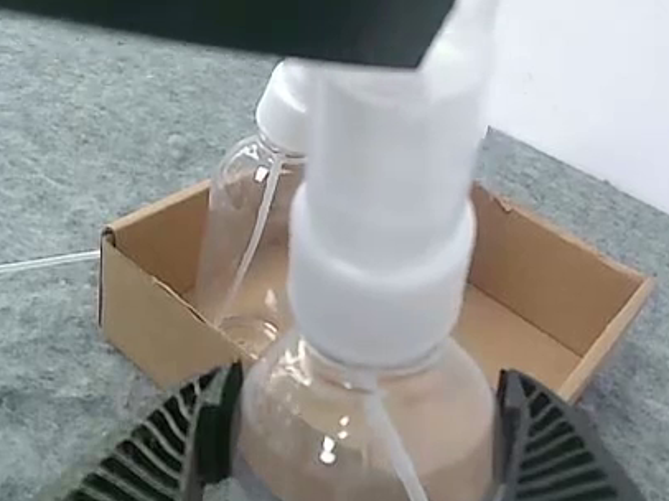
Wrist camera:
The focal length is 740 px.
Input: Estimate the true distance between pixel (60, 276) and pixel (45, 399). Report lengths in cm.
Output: ~6.1 cm
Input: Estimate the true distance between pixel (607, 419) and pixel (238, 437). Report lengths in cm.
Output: ~23.9 cm
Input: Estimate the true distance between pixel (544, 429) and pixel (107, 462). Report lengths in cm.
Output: ~6.2 cm
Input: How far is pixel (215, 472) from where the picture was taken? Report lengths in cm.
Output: ~12.0 cm
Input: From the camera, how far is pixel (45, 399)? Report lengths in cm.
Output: ~26.3 cm
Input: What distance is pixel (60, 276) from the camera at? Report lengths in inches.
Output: ~12.1 in
